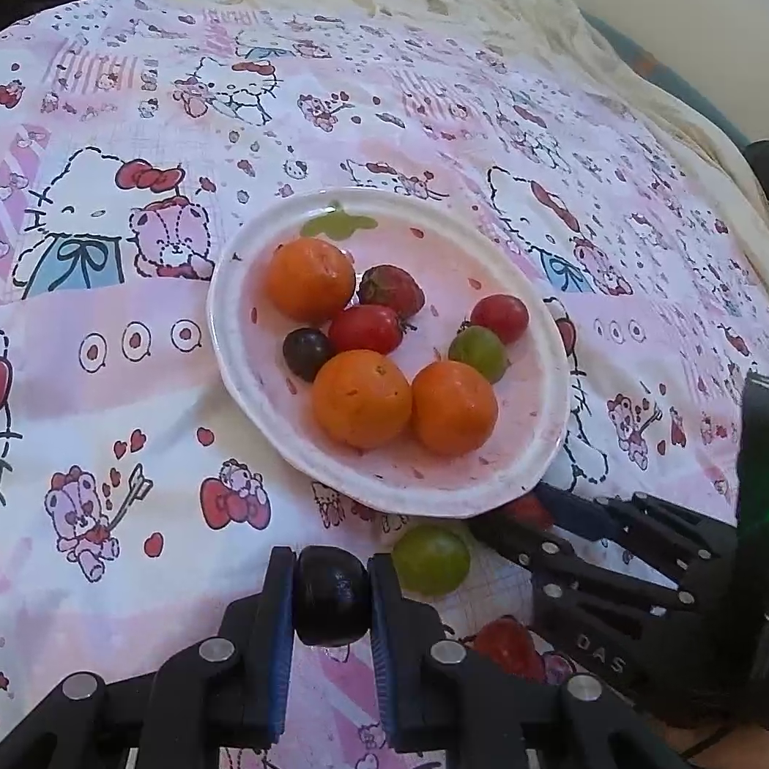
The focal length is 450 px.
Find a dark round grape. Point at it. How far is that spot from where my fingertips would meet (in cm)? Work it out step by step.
Where the fingertips would meet: pixel (328, 568), depth ≈ 13.1 cm
Dark round grape: pixel (308, 349), depth ≈ 20.7 cm
Forward = object depth - fingertip depth = 20.7 - 13.1 = 7.6 cm
Right of the fingertips ≈ -1.0 cm
Down from the fingertips ≈ -8.2 cm
Straight-line distance = sqrt(forward^2 + right^2 + down^2) = sqrt(7.6^2 + (-1.0)^2 + (-8.2)^2) = 11.2 cm
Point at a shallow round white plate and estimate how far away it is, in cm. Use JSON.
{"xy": [381, 227], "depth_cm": 25.1}
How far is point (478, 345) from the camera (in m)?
0.22
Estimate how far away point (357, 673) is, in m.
0.17
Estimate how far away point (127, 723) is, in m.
0.06
